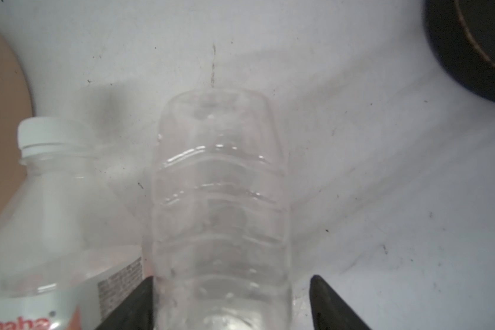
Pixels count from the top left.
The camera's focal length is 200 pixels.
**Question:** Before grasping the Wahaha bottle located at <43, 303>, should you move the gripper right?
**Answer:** No.

